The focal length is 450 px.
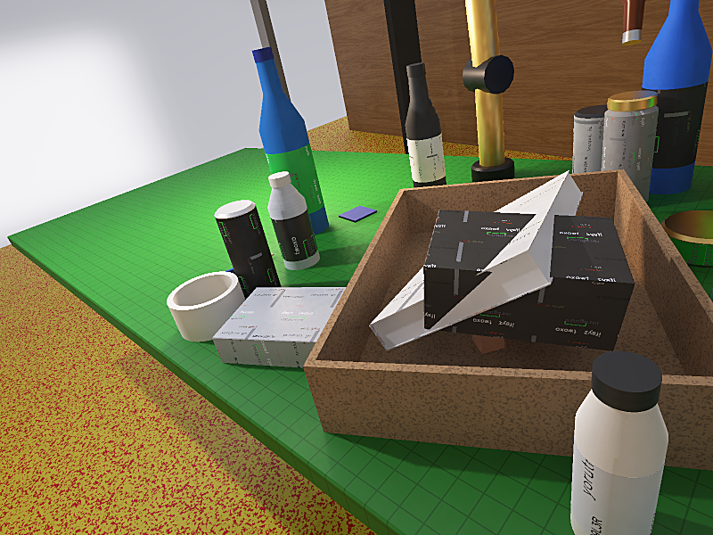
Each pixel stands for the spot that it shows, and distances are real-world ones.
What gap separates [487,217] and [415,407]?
185mm

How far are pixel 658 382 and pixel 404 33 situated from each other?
8.358 feet

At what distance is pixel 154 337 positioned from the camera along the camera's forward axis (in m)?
0.592

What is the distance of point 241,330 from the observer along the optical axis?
49.8 centimetres

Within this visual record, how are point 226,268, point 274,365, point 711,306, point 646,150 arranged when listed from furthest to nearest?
point 226,268 > point 646,150 > point 274,365 > point 711,306

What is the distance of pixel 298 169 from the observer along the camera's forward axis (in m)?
0.738

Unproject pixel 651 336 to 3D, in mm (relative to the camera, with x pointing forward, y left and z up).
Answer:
(418, -272, -64)

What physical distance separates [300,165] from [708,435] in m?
0.613

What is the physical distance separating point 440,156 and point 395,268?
277mm

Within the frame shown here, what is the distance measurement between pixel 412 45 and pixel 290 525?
233.5 cm

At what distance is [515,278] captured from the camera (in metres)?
0.341

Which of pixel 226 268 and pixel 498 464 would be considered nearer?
pixel 498 464

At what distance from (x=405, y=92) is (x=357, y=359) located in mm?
2315

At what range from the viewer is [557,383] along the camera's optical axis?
30.2 centimetres

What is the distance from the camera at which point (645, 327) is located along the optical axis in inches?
16.90

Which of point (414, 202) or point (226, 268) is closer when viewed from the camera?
point (414, 202)

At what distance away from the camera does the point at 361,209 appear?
850 mm

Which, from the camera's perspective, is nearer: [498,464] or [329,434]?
[498,464]

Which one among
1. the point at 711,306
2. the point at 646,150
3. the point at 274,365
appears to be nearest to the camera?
the point at 711,306

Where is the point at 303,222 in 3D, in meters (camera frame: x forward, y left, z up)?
(0.658, 0.077, 0.065)

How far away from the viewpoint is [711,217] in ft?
1.709

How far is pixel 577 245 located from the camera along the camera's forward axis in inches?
14.42

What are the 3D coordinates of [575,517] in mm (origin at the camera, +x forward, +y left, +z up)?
(277, -134, -153)
